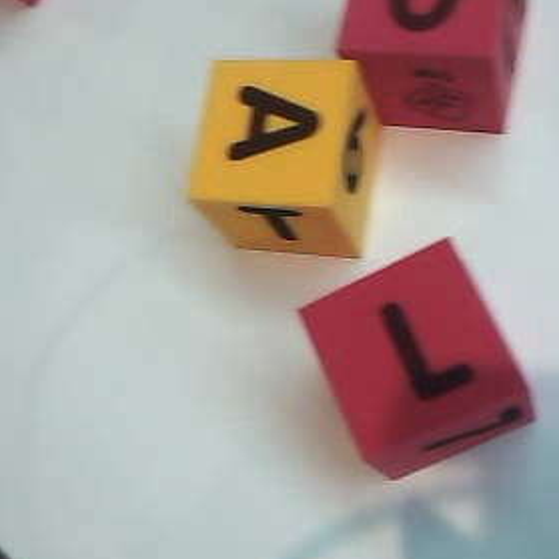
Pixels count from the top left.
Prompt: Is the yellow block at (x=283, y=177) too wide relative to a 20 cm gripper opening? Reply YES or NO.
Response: NO

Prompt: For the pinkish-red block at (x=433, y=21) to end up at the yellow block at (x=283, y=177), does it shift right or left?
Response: left

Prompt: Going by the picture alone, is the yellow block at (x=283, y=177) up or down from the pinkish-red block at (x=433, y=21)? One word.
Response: down

